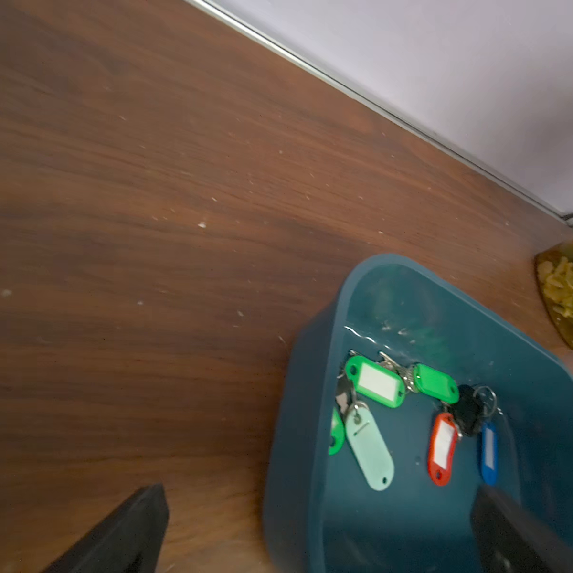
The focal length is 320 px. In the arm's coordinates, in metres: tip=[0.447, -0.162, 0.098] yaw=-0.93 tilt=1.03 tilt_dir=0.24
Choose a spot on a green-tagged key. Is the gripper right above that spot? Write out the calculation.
Green-tagged key: at (377, 383)
Where the gripper would land: (225, 484)
Gap right in the picture ≈ 0.095 m
Gap up in the picture ≈ 0.055 m
Picture right, in the arm's axes = (cos(yaw), sin(yaw)) = (cos(-0.93), sin(-0.93)) = (0.598, -0.802)
Picture up, in the arm's axes = (-sin(yaw), cos(yaw)) = (0.802, 0.598)
Move = gap right * picture right + gap up * picture up = 0.095 * (0.598, -0.802) + 0.055 * (0.802, 0.598) = (0.101, -0.043) m
Target = tip + move = (0.447, -0.162) + (0.101, -0.043) = (0.548, -0.205) m
Distance to move = sqrt(0.101^2 + (-0.043)^2) = 0.110 m
Lined up (within 0.02 m)? 0.110 >= 0.02, so no
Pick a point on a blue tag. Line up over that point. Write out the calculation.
Blue tag: at (489, 430)
Where the gripper would land: (225, 484)
Gap right in the picture ≈ 0.217 m
Gap up in the picture ≈ 0.034 m
Picture right, in the arm's axes = (cos(yaw), sin(yaw)) = (cos(-0.93), sin(-0.93)) = (0.598, -0.802)
Picture up, in the arm's axes = (-sin(yaw), cos(yaw)) = (0.802, 0.598)
Move = gap right * picture right + gap up * picture up = 0.217 * (0.598, -0.802) + 0.034 * (0.802, 0.598) = (0.157, -0.154) m
Target = tip + move = (0.447, -0.162) + (0.157, -0.154) = (0.604, -0.316) m
Distance to move = sqrt(0.157^2 + (-0.154)^2) = 0.220 m
Lined up before moving (within 0.02 m)? 0.220 >= 0.02, so no
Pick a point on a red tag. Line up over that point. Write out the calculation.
Red tag: at (444, 436)
Where the gripper would land: (225, 484)
Gap right in the picture ≈ 0.159 m
Gap up in the picture ≈ 0.027 m
Picture right, in the arm's axes = (cos(yaw), sin(yaw)) = (cos(-0.93), sin(-0.93)) = (0.598, -0.802)
Picture up, in the arm's axes = (-sin(yaw), cos(yaw)) = (0.802, 0.598)
Move = gap right * picture right + gap up * picture up = 0.159 * (0.598, -0.802) + 0.027 * (0.802, 0.598) = (0.117, -0.111) m
Target = tip + move = (0.447, -0.162) + (0.117, -0.111) = (0.564, -0.273) m
Distance to move = sqrt(0.117^2 + (-0.111)^2) = 0.161 m
Lined up before moving (within 0.02 m)? 0.161 >= 0.02, so no
